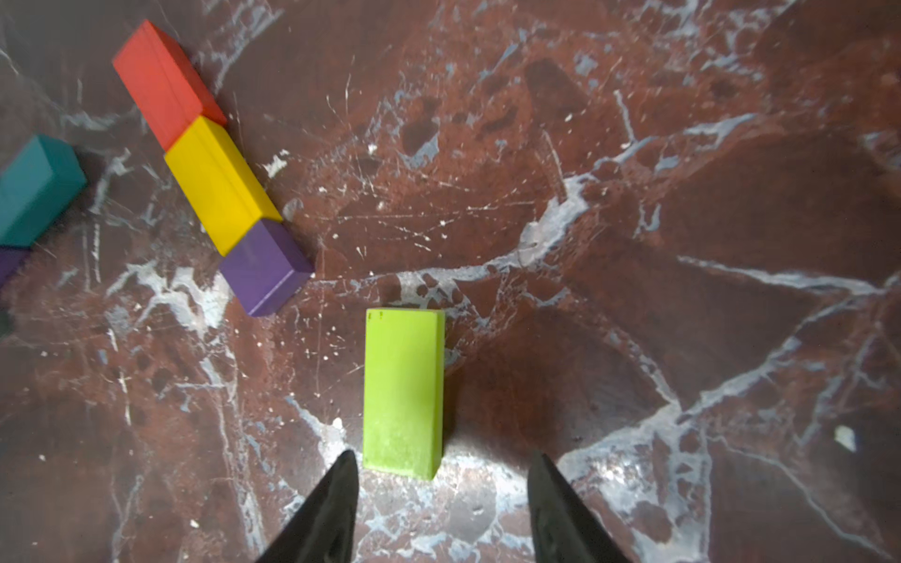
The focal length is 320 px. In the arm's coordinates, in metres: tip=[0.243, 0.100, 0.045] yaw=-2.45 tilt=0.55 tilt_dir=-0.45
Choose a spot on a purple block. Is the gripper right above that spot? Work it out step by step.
Purple block: at (264, 268)
Where the gripper would land: (465, 415)
Offset right in the picture ≈ -0.086 m
Offset up in the picture ≈ 0.057 m
Picture right, in the arm's axes = (cos(yaw), sin(yaw)) = (cos(-2.45), sin(-2.45)) = (-0.770, -0.638)
Picture up, in the arm's axes = (-sin(yaw), cos(yaw)) = (0.638, -0.770)
Move = offset right * picture right + offset up * picture up = -0.086 * (-0.770, -0.638) + 0.057 * (0.638, -0.770) = (0.103, 0.011) m
Target = tip + move = (0.243, 0.100) + (0.103, 0.011) = (0.346, 0.111) m
Distance to move = sqrt(0.103^2 + 0.011^2) = 0.104 m
Lined up (within 0.02 m)? 0.104 >= 0.02, so no
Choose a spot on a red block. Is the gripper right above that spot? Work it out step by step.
Red block: at (155, 69)
Where the gripper would land: (465, 415)
Offset right in the picture ≈ -0.153 m
Offset up in the picture ≈ 0.150 m
Picture right, in the arm's axes = (cos(yaw), sin(yaw)) = (cos(-2.45), sin(-2.45)) = (-0.770, -0.638)
Picture up, in the arm's axes = (-sin(yaw), cos(yaw)) = (0.638, -0.770)
Move = offset right * picture right + offset up * picture up = -0.153 * (-0.770, -0.638) + 0.150 * (0.638, -0.770) = (0.214, -0.018) m
Target = tip + move = (0.243, 0.100) + (0.214, -0.018) = (0.457, 0.082) m
Distance to move = sqrt(0.214^2 + (-0.018)^2) = 0.215 m
Lined up (within 0.02 m)? 0.215 >= 0.02, so no
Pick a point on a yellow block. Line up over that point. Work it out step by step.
Yellow block: at (217, 180)
Where the gripper would land: (465, 415)
Offset right in the picture ≈ -0.114 m
Offset up in the picture ≈ 0.096 m
Picture right, in the arm's axes = (cos(yaw), sin(yaw)) = (cos(-2.45), sin(-2.45)) = (-0.770, -0.638)
Picture up, in the arm's axes = (-sin(yaw), cos(yaw)) = (0.638, -0.770)
Move = offset right * picture right + offset up * picture up = -0.114 * (-0.770, -0.638) + 0.096 * (0.638, -0.770) = (0.149, -0.001) m
Target = tip + move = (0.243, 0.100) + (0.149, -0.001) = (0.392, 0.099) m
Distance to move = sqrt(0.149^2 + (-0.001)^2) = 0.149 m
Lined up to begin with (within 0.02 m)? 0.149 >= 0.02, so no
